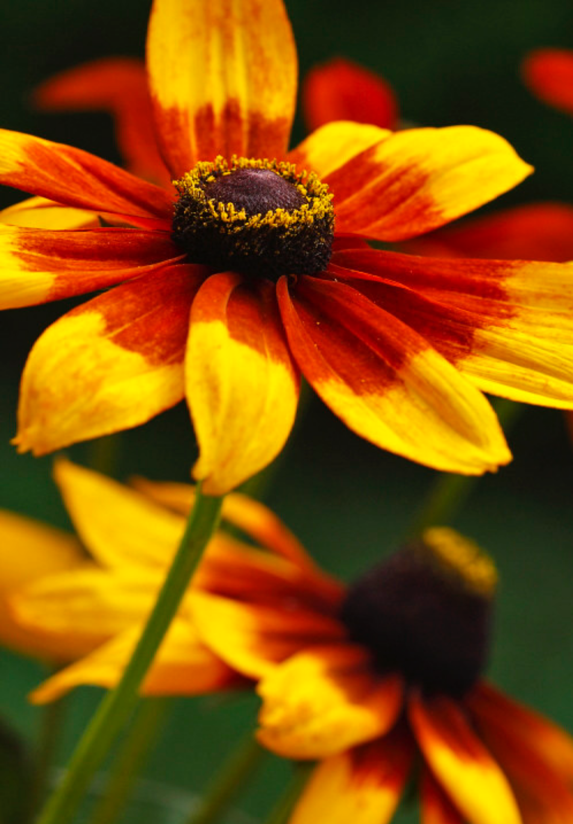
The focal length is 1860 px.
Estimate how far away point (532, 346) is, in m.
0.189
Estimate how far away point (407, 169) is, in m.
0.209
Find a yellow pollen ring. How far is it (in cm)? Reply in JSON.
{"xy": [461, 559], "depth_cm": 25.0}
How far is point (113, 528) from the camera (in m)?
0.243
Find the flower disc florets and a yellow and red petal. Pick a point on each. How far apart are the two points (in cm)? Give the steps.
Flower disc florets: pixel (427, 612), depth ≈ 24.8 cm
Yellow and red petal: pixel (388, 380), depth ≈ 18.7 cm
Gap in the image plane ≈ 3.1 cm
Depth gap = 24.8 − 18.7 = 6.1 cm
Straight-line distance = √(gap in the image plane² + depth gap²) = √(3.1² + 6.1²) = 6.8 cm
